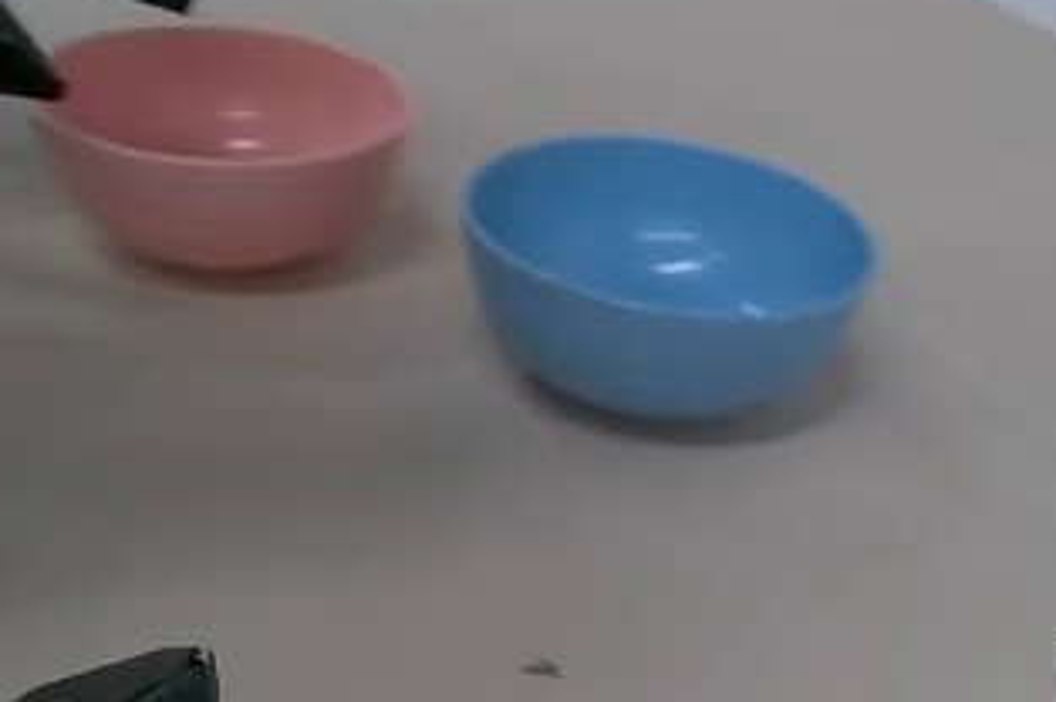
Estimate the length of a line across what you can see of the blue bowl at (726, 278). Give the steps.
Actual size ≈ 12.1 cm
Edges: (474, 278), (868, 278)
Size in pixels = 868 − 474 = 394 px
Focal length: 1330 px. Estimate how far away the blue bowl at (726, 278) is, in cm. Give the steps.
Depth = focal length × actual size ÷ size in pixels = 1330 × 12.1 ÷ 394 = 40.8 cm
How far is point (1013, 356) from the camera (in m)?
0.468
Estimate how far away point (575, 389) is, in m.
0.383
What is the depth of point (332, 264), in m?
0.458
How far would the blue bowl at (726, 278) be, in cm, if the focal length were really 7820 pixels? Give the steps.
Depth = focal length × actual size ÷ size in pixels = 7820 × 12.1 ÷ 394 = 240.2 cm
